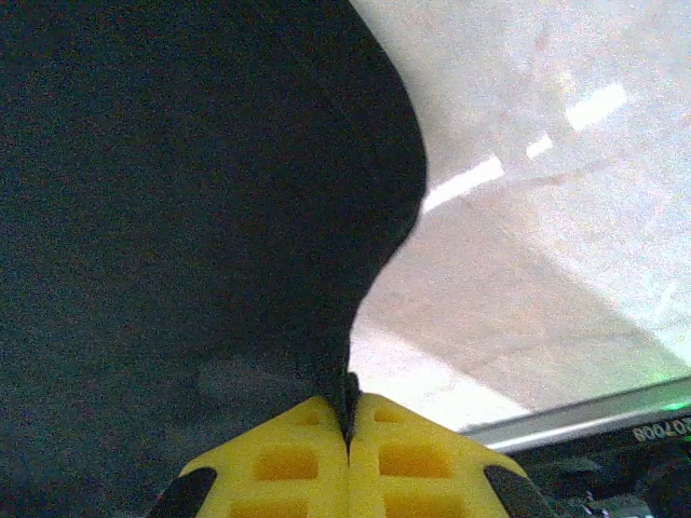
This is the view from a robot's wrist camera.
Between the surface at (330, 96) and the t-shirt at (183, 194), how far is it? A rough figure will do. About 6 centimeters apart.
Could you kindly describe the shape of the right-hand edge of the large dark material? It is a smooth, wavy curve that bulges out to the right and then sweeps back in.
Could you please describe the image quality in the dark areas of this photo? Grainy and noisy.
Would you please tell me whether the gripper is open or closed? The gripper is closed, with its yellow fingers together at the tips.
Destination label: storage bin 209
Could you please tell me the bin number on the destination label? The destination label gives bin number 209.
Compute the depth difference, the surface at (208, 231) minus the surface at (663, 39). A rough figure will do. 5 centimeters more distance.
